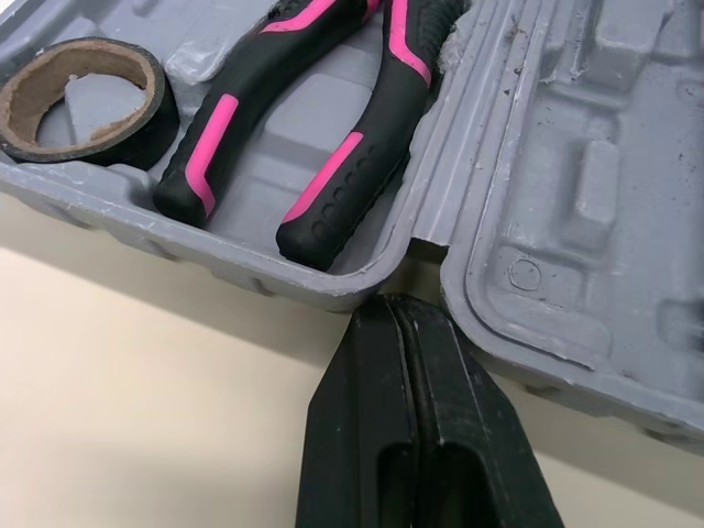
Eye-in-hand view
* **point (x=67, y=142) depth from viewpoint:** 11.0 cm
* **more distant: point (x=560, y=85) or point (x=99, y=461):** point (x=560, y=85)
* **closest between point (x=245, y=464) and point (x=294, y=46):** point (x=245, y=464)
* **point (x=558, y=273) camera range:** 9.6 cm
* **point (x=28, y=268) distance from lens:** 10.3 cm
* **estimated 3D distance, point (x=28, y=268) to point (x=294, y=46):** 8.6 cm
